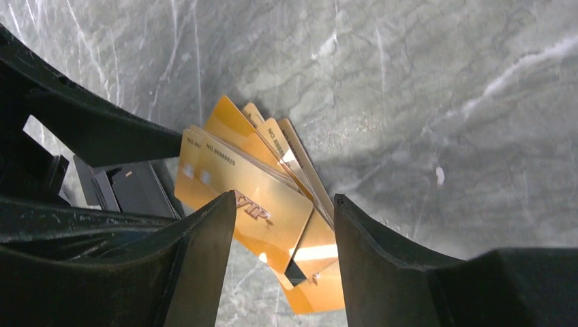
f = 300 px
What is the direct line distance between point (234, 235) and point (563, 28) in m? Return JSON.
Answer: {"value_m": 0.188}
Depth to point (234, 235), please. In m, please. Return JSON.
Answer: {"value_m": 0.192}
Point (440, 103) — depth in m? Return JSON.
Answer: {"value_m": 0.131}
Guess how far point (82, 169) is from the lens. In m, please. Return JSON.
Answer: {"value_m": 0.292}
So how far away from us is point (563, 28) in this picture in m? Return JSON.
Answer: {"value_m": 0.107}
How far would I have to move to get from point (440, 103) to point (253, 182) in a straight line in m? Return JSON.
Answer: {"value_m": 0.106}
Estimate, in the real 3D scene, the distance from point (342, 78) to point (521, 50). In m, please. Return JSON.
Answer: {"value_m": 0.074}
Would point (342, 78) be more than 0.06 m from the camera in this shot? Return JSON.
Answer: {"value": true}
